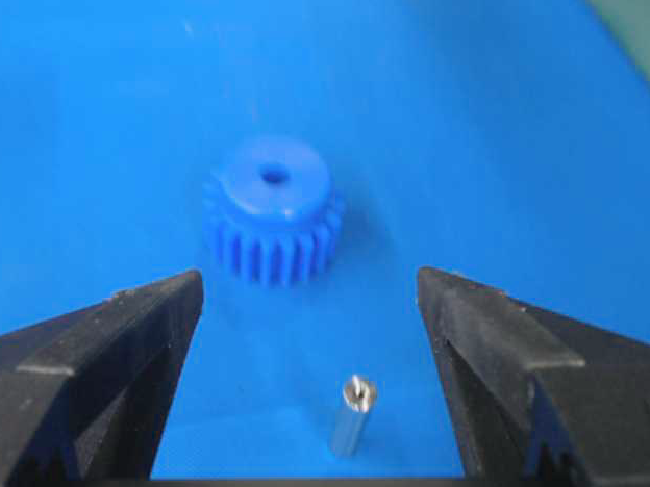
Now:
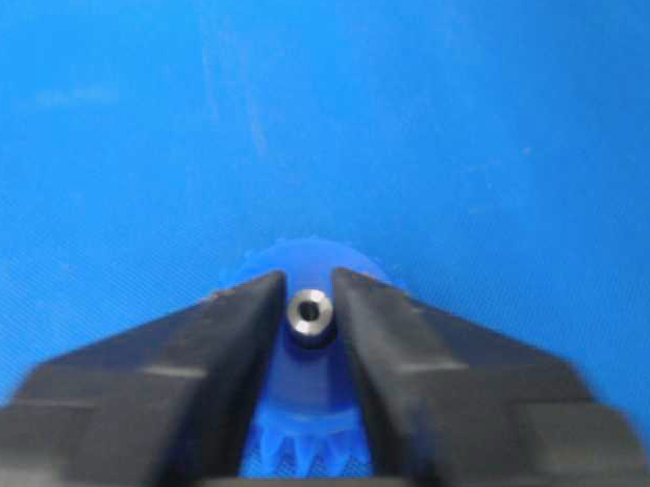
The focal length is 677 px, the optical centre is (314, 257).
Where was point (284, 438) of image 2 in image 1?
[255, 237]
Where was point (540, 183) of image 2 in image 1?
[432, 149]
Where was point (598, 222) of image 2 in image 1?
[467, 172]
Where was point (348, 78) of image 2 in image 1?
[315, 85]
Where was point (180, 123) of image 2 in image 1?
[206, 101]
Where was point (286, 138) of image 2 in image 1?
[273, 114]
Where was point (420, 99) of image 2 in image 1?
[360, 100]
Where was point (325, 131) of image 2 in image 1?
[298, 112]
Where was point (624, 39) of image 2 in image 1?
[498, 77]
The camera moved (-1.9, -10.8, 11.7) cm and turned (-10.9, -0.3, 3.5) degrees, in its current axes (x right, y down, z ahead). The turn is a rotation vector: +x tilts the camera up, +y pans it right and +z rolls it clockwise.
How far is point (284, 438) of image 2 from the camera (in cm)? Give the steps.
Match in image 1: (255, 237)
Lens distortion: small
Corrected for the turn = (255, 237) rotated by (10.9, 0.3, -3.5) degrees = (252, 110)
Shift in y = 110 - 438 = -328 px
Pixels from centre = 110 - 257 = -147 px
Depth = (focal length * move down - pixels from centre * move ahead) / shift = (677 * (-10.8) - (-147) * 11.7) / (-328) = (-7311.6 - (-1719.9)) / (-328) = -5591.7 / (-328) = 17.0 cm
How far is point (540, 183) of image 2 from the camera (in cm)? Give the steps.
Match in image 1: (432, 149)
Lens distortion: small
Corrected for the turn = (432, 149) rotated by (10.9, 0.3, -3.5) degrees = (431, 3)
Shift in y = 3 - 183 = -180 px
Pixels from centre = 3 - 257 = -254 px
Depth = (focal length * move down - pixels from centre * move ahead) / shift = (677 * (-10.8) - (-254) * 11.7) / (-180) = (-7311.6 - (-2971.8)) / (-180) = -4339.8 / (-180) = 24.1 cm
